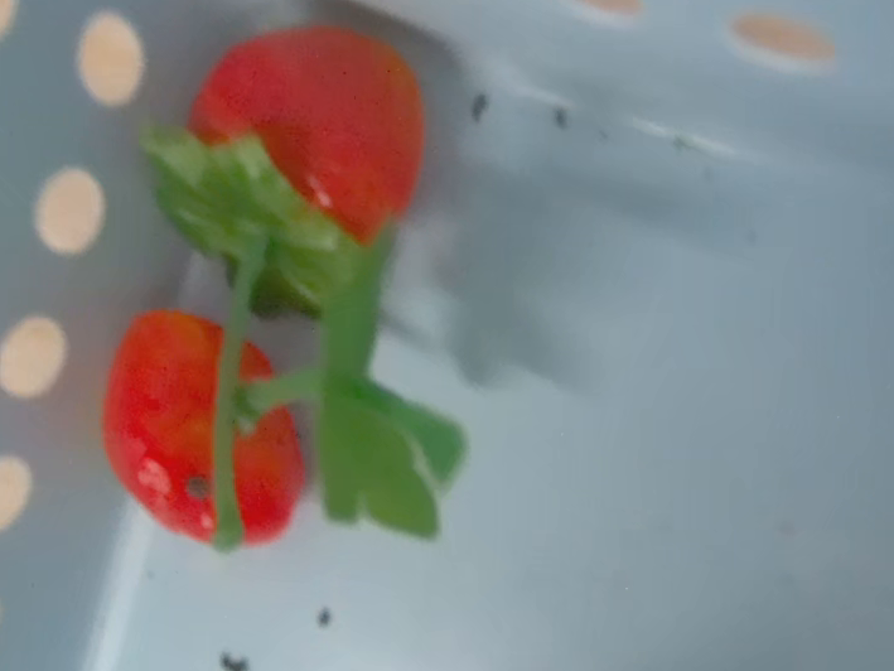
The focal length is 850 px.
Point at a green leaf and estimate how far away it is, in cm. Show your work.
Location: (223, 192)
Edges: (160, 127), (331, 299)
Apparent span = √((331 − 160)² + (299 − 127)²) = 243 px
Physical span ≈ 2.3 cm
Distance = focal length × physical span / apparent span = 850 × 2.3 / 243 = 8.0 cm
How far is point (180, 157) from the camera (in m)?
0.085
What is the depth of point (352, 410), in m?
0.085
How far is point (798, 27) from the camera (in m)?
0.061
